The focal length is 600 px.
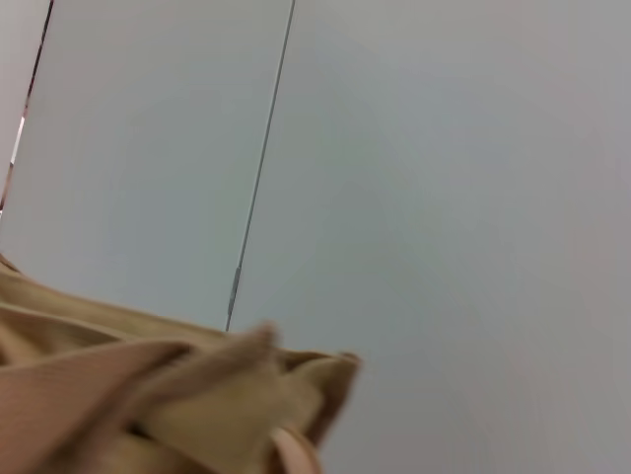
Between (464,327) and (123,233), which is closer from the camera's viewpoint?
(464,327)

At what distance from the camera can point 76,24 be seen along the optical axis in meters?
0.761

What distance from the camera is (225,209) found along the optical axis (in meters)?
0.605

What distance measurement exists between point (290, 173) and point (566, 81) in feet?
0.826

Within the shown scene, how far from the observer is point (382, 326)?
504mm

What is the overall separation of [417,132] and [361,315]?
16.6cm

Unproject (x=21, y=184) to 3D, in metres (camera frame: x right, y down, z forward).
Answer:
(-0.382, -0.069, 0.766)

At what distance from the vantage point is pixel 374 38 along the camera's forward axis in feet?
1.829

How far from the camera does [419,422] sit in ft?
1.555

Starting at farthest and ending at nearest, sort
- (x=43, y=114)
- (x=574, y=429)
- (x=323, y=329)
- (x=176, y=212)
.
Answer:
1. (x=43, y=114)
2. (x=176, y=212)
3. (x=323, y=329)
4. (x=574, y=429)

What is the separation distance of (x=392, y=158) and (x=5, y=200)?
529 mm

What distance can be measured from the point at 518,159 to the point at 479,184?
35 millimetres

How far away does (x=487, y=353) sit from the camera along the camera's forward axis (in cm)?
46.0

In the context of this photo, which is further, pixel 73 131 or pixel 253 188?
pixel 73 131

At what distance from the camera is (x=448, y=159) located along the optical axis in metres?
0.505

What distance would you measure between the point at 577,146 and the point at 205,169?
1.173 feet

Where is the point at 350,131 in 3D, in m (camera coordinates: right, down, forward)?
(0.026, -0.099, 0.552)

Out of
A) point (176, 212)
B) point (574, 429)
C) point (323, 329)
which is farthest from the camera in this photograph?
point (176, 212)

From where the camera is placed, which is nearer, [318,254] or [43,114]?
[318,254]

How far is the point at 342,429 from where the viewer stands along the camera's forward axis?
0.502 m

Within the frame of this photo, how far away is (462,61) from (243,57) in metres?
0.234

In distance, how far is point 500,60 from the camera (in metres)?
0.500

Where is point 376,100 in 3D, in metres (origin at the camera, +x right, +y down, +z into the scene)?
(0.049, -0.126, 0.545)
